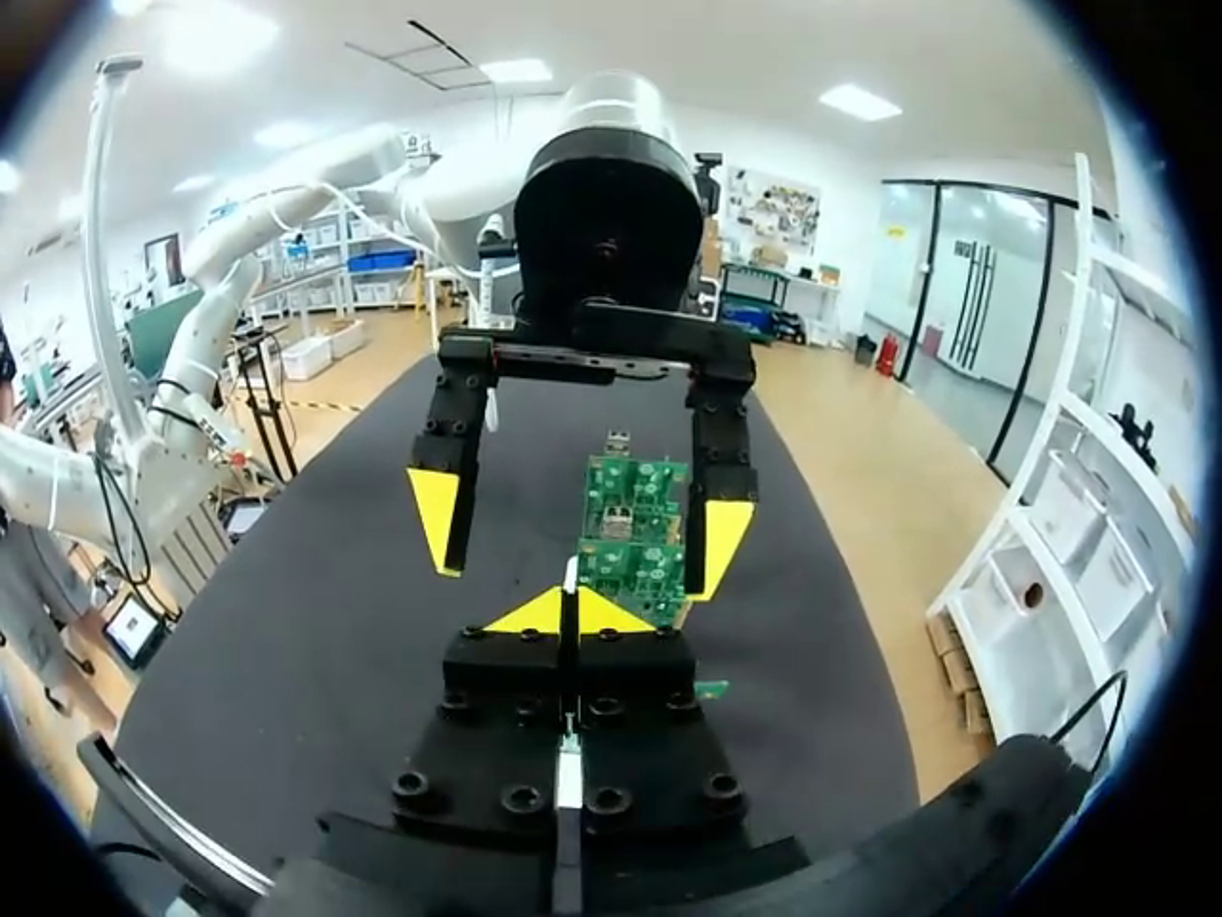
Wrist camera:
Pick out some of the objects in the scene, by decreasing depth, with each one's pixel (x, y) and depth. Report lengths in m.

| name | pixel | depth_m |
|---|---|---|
| blue storage bin | [390, 258] | 3.829 |
| black trash bin | [865, 348] | 3.514 |
| red fire extinguisher | [888, 348] | 3.321 |
| white storage bin | [344, 337] | 2.949 |
| white storage bin | [308, 358] | 2.548 |
| green circuit board | [631, 549] | 0.197 |

